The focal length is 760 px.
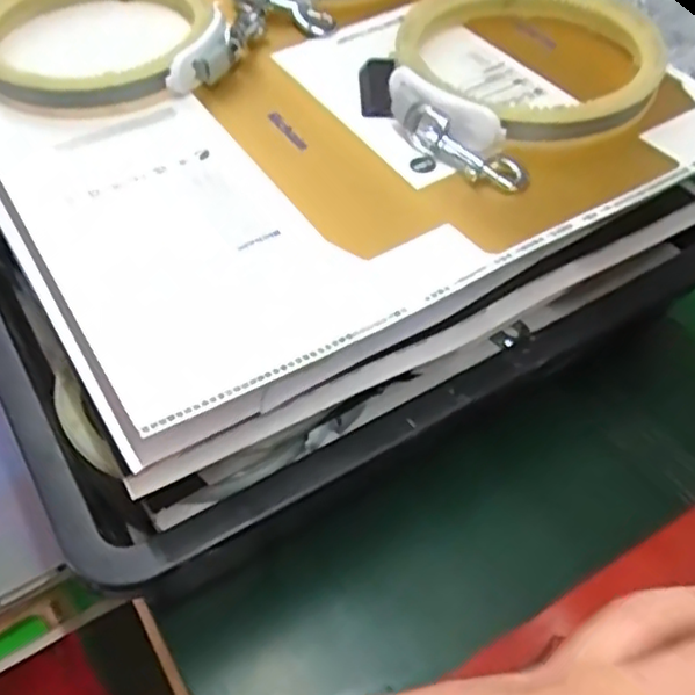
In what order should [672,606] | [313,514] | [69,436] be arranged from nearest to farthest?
[672,606]
[69,436]
[313,514]

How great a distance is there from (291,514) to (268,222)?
14.3 centimetres

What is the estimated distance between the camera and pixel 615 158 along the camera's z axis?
339 millimetres

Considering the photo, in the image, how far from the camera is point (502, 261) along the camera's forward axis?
29.4cm

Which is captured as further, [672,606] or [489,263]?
[489,263]

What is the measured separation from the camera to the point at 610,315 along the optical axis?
358 mm

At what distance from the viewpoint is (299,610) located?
0.37 meters

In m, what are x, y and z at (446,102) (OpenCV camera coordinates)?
(0.044, -0.109, 0.337)

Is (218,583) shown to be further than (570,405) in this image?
No

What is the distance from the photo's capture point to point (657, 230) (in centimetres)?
36.6

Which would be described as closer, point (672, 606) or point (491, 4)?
point (672, 606)

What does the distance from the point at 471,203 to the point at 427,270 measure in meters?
0.05

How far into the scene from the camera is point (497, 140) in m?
0.33

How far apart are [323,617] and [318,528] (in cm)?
4.3

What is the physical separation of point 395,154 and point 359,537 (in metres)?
0.18

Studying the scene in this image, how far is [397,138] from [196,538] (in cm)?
19.7

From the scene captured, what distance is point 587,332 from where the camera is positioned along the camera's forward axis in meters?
0.35

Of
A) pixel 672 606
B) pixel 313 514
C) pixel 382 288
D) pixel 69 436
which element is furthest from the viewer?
pixel 313 514

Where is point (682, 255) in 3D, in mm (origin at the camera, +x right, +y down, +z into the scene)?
(164, -45, 379)

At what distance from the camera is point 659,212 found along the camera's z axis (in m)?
0.37

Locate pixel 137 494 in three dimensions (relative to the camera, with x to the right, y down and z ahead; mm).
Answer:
(-77, 54, 276)

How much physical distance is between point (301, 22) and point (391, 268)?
192 mm

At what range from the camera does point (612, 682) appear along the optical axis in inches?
7.87
